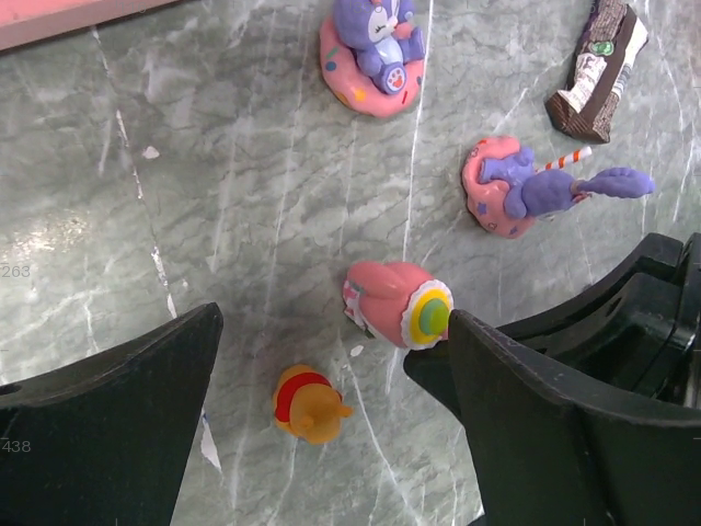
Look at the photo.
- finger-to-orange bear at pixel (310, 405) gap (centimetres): 5
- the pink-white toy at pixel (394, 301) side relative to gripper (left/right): right
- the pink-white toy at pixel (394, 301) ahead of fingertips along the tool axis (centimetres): 3
